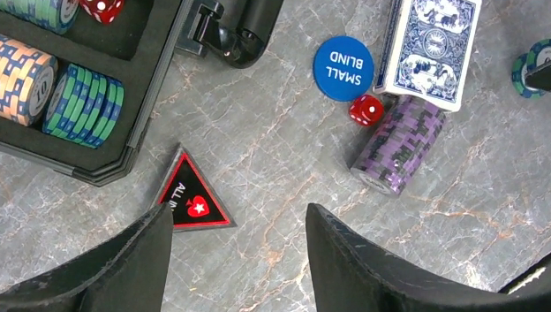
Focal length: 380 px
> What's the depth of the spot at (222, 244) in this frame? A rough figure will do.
Around 27 cm
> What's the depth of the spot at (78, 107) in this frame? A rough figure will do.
Around 18 cm
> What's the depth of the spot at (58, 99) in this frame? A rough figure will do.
Around 18 cm
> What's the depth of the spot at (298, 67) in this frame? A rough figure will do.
Around 29 cm
